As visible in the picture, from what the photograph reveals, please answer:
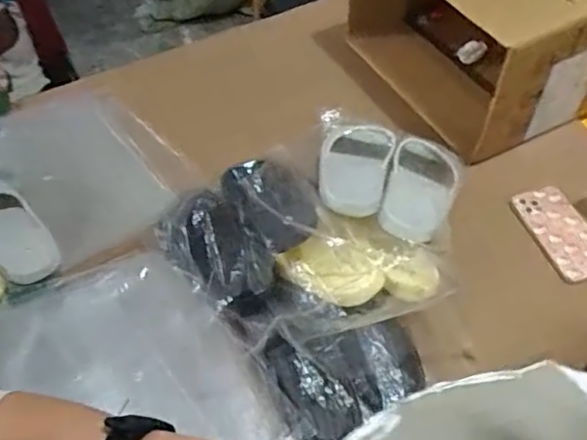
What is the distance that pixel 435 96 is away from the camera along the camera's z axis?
1.210 meters

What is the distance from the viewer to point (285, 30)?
1.184m

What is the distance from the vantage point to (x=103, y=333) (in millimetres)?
772

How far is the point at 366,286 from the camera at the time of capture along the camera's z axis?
28.63 inches

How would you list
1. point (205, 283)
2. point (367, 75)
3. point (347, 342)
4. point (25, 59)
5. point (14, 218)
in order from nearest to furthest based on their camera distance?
point (347, 342)
point (205, 283)
point (14, 218)
point (367, 75)
point (25, 59)

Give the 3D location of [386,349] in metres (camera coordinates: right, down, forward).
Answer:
(0.109, 0.151, 0.698)

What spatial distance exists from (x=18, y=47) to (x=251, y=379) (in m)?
1.067

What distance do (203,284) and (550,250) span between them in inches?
19.29

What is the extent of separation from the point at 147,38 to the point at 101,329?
4.865 ft

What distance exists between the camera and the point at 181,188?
0.968 m

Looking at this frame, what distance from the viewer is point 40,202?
938mm

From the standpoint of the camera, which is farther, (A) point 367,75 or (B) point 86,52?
(B) point 86,52

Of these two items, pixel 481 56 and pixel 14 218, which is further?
pixel 481 56

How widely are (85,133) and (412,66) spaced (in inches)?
25.26

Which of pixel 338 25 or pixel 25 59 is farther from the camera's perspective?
pixel 25 59

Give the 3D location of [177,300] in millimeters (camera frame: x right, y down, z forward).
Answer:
(-155, 107, 783)

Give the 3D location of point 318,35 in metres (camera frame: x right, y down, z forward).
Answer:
(0.050, -0.368, 1.182)

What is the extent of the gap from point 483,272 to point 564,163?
8.08 inches

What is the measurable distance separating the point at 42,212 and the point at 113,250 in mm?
154

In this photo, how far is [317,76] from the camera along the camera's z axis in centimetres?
126.4

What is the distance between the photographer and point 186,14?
2.066 m

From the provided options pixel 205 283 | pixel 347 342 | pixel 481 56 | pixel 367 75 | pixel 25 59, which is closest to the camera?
pixel 347 342

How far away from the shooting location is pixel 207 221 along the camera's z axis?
2.552ft
